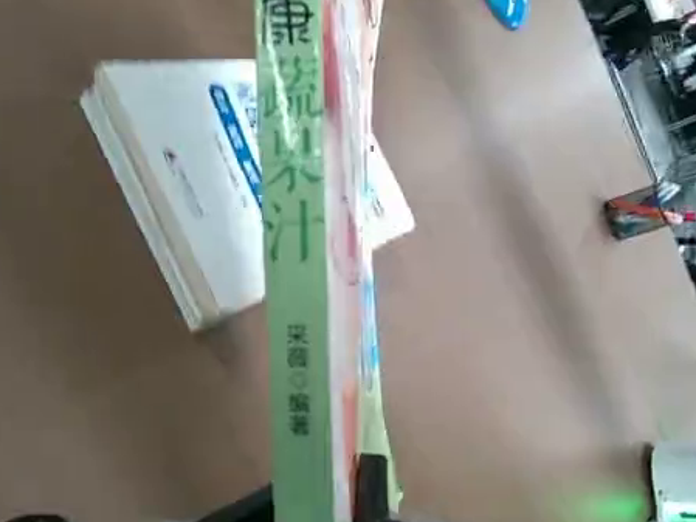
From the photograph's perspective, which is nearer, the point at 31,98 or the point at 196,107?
the point at 31,98

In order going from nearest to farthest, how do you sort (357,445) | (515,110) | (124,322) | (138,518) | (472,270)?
1. (357,445)
2. (138,518)
3. (124,322)
4. (472,270)
5. (515,110)

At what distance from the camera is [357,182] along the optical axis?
0.493ft

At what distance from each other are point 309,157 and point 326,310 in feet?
0.082

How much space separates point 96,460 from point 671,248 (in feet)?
4.470

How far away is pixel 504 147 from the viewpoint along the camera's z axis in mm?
866

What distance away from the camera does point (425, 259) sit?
64.1 centimetres

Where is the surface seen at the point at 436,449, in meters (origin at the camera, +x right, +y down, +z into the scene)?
(0.084, 0.180, 0.562)

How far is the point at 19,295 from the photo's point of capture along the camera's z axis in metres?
0.344

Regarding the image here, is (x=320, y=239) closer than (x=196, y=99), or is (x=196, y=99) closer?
(x=320, y=239)

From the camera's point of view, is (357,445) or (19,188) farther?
(19,188)

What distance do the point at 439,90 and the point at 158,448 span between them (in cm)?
57.4

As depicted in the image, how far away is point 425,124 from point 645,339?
0.637 m

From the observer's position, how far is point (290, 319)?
9.7 cm

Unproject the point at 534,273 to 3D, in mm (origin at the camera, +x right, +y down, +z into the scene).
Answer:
(254, 17, 816)

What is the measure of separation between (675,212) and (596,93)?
1.133 feet

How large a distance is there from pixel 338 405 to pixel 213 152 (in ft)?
1.128

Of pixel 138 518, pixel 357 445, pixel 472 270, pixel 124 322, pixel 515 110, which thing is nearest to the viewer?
pixel 357 445

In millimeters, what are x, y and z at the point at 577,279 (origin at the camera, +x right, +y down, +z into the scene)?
(356, 29, 921)

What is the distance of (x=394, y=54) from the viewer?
721 mm

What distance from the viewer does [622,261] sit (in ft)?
3.586

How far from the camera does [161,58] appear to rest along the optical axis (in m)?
0.469

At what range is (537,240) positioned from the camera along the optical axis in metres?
0.853
